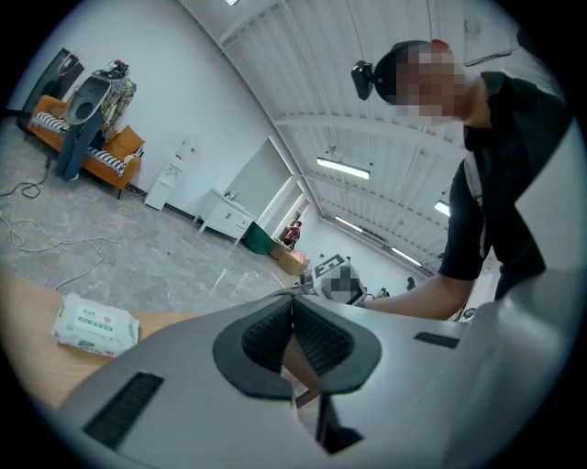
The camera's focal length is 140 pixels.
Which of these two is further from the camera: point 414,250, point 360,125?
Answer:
Point 414,250
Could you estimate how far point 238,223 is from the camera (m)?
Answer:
2.93 m
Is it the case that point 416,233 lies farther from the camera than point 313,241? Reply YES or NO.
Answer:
NO
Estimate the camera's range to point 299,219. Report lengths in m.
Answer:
5.35 m
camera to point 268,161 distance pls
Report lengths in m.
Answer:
3.39 m
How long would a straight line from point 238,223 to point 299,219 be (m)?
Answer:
2.83 m
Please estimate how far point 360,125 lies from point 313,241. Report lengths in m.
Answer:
4.06 m
